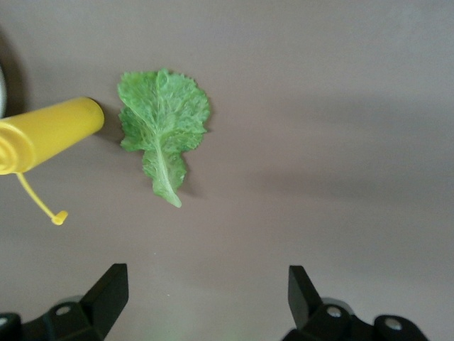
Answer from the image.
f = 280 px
Query: Which way should the wrist camera pan, left or right, to bring the yellow squeeze bottle at (33,136) to the middle of the image?
Result: left
Query: A point further along the ray from the yellow squeeze bottle at (33,136) past the green lettuce leaf lies on which side of the green lettuce leaf, left or right?
Result: right
